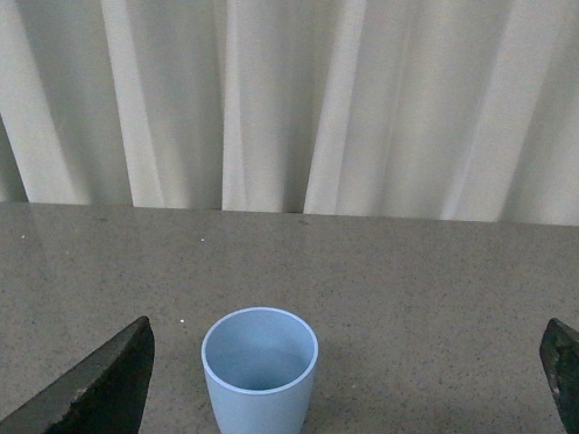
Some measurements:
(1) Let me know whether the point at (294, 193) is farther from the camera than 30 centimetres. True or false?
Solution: true
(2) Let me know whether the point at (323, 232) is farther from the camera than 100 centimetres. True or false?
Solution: false
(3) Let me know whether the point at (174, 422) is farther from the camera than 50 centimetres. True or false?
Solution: false
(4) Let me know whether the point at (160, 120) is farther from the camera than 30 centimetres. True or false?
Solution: true
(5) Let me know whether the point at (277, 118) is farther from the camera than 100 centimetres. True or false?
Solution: false
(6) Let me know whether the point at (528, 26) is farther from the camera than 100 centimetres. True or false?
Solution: false
